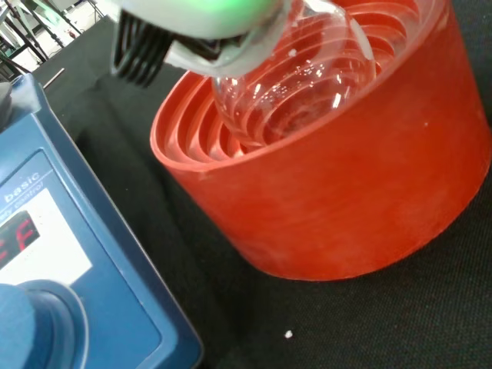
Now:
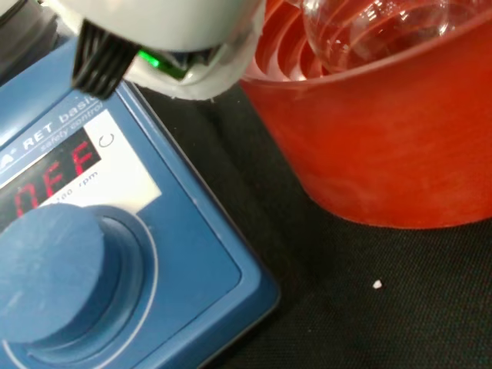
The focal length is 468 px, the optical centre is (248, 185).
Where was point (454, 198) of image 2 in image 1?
[347, 254]
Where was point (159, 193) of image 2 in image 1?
[90, 265]
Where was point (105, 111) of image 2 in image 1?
[45, 190]
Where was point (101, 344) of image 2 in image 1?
out of view
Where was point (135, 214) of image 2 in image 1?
[69, 287]
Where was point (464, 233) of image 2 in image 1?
[360, 283]
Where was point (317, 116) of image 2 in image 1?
[222, 192]
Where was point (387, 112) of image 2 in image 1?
[275, 189]
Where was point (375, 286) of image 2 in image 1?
[287, 336]
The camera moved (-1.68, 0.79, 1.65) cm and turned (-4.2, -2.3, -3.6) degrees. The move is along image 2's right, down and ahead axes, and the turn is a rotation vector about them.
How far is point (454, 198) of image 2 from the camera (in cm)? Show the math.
Same point in image 1: (347, 254)
Lens distortion: small
With the camera's turn undone = (347, 254) rotated by (4.2, 2.3, 3.6) degrees = (362, 226)
Disparity in x = 362 - 454 = -92 px
Pixels from centre = 362 - 248 = 114 px
Depth = (focal length · move right - pixels from centre · move ahead) / disparity = (468 · (-1.68) - 114 · 1.65) / (-92) = (-786.24 - 188.1) / (-92) = -974.34 / (-92) = 10.6 cm
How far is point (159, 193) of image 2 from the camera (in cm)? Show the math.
Same point in image 1: (90, 265)
Lens distortion: small
With the camera's turn undone = (90, 265) rotated by (4.2, 2.3, 3.6) degrees = (108, 220)
Disparity in x = 108 - 159 = -51 px
Pixels from centre = 108 - 248 = -140 px
Depth = (focal length · move right - pixels from centre · move ahead) / disparity = (468 · (-1.68) - (-140) · 1.65) / (-51) = (-786.24 - (-231)) / (-51) = -555.24 / (-51) = 10.9 cm
